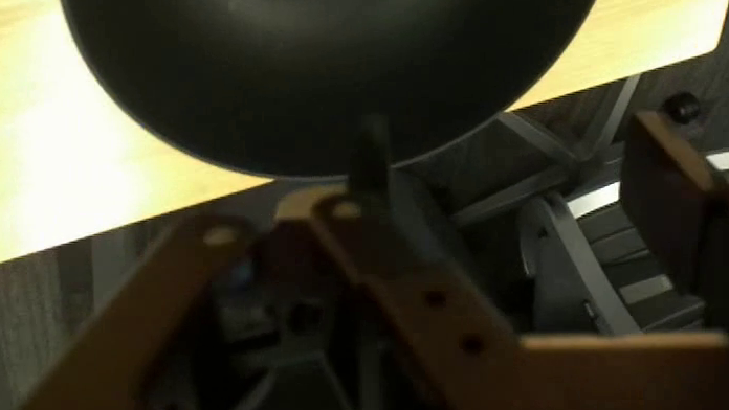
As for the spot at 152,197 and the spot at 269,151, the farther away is the spot at 152,197.
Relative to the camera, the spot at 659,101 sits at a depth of 1.777 meters.
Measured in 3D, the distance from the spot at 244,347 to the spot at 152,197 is 0.259 meters.
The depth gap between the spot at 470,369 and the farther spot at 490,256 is 1.557 meters.
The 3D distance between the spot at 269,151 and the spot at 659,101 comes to 1.682 meters.
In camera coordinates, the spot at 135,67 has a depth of 0.245 meters.
